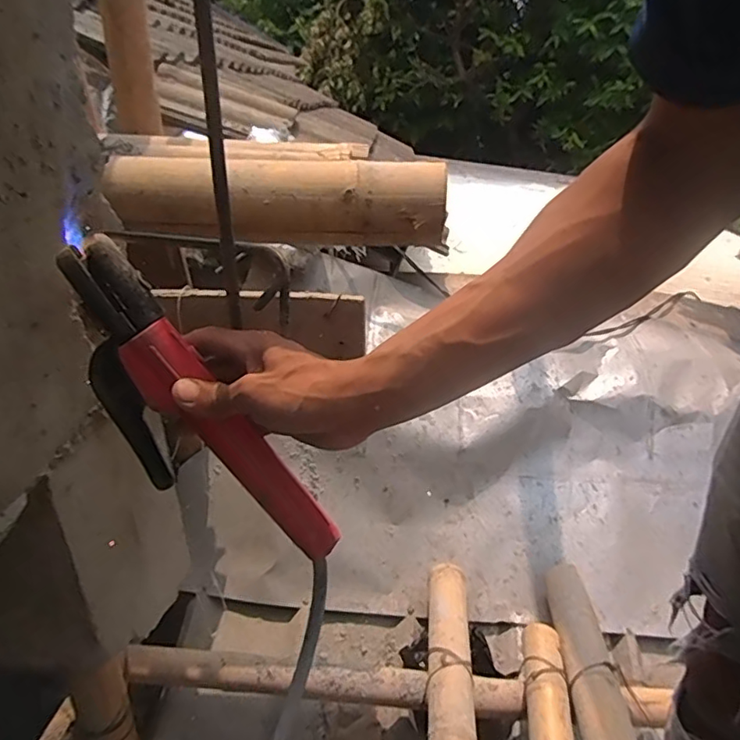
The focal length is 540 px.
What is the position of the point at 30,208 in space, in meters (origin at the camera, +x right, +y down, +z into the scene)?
(-0.198, -0.094, 0.317)

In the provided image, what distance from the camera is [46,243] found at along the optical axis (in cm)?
33.5

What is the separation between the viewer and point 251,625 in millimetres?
1312

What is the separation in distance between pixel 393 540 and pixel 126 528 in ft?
3.287

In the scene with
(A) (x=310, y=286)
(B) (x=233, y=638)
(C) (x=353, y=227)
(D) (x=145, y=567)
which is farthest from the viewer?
(A) (x=310, y=286)

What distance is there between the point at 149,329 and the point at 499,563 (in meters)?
1.238

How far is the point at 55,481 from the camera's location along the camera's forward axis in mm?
357

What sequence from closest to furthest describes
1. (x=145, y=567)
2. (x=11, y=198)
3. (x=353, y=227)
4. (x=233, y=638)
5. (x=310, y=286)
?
(x=11, y=198) → (x=145, y=567) → (x=353, y=227) → (x=233, y=638) → (x=310, y=286)

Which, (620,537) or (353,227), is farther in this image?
(620,537)

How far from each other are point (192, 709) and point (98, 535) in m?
1.018

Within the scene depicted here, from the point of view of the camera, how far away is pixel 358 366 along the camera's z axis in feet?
1.088

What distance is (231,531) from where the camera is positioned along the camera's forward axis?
1.374m

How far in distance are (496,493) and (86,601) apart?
116.5 centimetres

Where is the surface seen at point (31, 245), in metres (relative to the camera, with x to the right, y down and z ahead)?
(-0.200, -0.074, 0.321)

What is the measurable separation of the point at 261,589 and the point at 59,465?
1079 mm

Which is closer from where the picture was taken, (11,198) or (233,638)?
(11,198)

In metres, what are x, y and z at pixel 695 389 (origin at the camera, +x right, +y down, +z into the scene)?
(0.888, 0.054, 1.482)

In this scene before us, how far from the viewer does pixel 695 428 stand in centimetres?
144.2

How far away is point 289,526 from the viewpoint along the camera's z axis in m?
0.403

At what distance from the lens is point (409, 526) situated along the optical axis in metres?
1.393

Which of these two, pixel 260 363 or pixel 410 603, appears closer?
pixel 260 363

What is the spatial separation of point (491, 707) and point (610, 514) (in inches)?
22.69

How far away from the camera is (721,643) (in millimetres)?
489
